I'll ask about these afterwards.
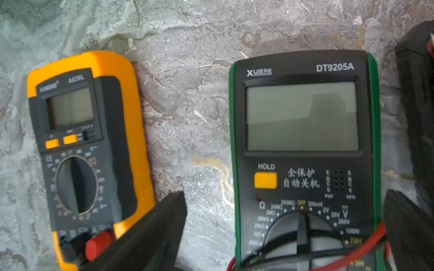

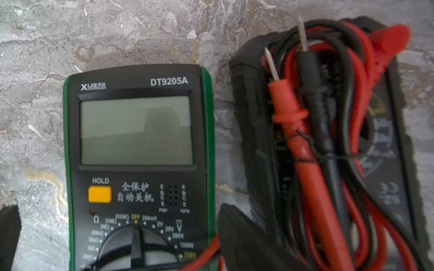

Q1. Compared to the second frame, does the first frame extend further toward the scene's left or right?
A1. left

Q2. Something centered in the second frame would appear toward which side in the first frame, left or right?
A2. right

